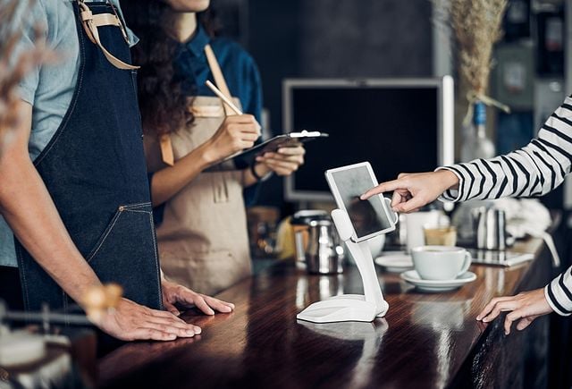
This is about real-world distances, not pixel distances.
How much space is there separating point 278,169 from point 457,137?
4.89 ft

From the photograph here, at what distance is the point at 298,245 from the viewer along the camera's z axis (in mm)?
2561

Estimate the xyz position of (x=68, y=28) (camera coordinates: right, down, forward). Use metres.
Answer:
(-0.42, -0.32, 1.64)

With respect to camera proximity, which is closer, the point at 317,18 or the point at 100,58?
the point at 100,58

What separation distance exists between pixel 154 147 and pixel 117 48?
708mm

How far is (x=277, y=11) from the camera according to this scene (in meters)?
5.19

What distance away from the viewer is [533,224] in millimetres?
3098

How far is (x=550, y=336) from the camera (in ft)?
11.0

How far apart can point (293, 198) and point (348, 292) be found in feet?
3.76

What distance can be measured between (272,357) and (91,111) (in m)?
0.60

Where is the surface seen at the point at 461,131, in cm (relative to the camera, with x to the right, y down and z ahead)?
(73, -26, 354)

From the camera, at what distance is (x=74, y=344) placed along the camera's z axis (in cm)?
111

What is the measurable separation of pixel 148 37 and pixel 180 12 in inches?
4.6

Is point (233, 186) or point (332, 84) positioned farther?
point (332, 84)

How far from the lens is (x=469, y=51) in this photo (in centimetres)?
339

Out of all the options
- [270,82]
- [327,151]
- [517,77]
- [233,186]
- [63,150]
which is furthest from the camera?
[270,82]

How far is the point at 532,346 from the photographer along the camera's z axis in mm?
2895

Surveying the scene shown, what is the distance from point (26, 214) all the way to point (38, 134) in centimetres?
19

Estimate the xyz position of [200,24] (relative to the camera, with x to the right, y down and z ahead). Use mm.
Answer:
(-261, -518, 2582)

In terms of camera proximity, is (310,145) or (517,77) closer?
(310,145)

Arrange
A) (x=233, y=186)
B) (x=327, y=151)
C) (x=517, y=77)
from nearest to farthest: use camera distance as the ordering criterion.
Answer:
(x=233, y=186)
(x=327, y=151)
(x=517, y=77)

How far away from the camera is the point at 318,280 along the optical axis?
2314 millimetres

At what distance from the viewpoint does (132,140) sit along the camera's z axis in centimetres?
177
